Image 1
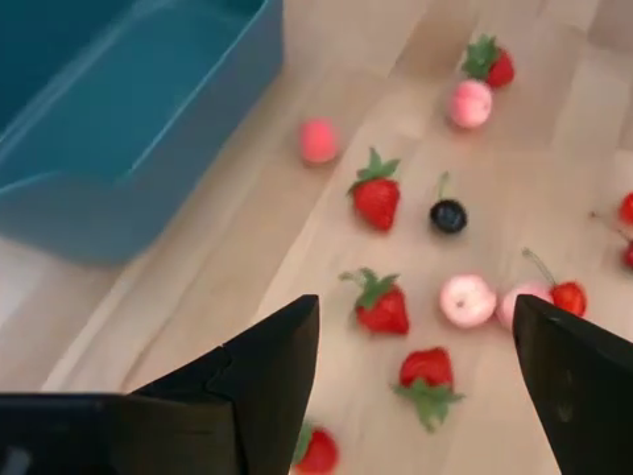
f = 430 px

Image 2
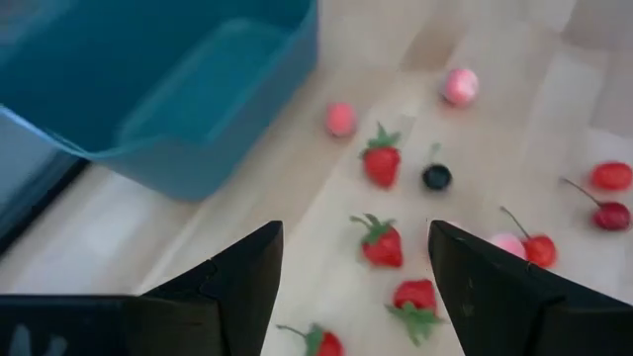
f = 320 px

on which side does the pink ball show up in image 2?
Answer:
right
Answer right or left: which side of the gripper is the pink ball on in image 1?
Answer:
right
